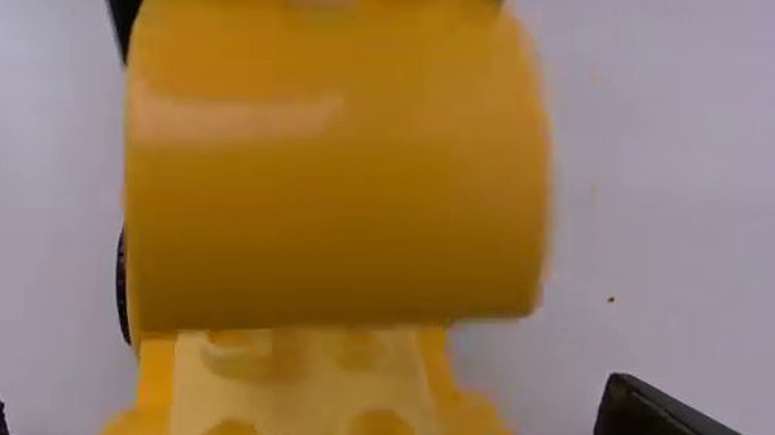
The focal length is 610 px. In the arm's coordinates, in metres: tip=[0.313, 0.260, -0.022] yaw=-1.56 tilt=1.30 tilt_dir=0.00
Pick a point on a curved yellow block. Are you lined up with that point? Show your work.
Curved yellow block: pixel (328, 168)
Going straight down, the gripper lands at: (302, 412)
Error right in the picture ≈ 0.001 m
Error up in the picture ≈ -0.012 m (measured parallel to the ground, though from here the point appears above the landing spot)
Picture right, in the arm's axes = (cos(yaw), sin(yaw)) = (cos(-1.56), sin(-1.56)) = (0.011, -1.000)
Picture up, in the arm's axes = (-sin(yaw), cos(yaw)) = (1.000, 0.011)
Move = error right × picture right + error up × picture up = 0.001 × (0.011, -1.000) + (-0.012) × (1.000, 0.011) = (-0.012, -0.001) m
New position = tip + move = (0.313, 0.260) + (-0.012, -0.001) = (0.301, 0.259) m
Length of the move = √((-0.012)² + (-0.001)²) = 0.012 m
Lined up (within 0.02 m)? 0.012 < 0.02, so yes
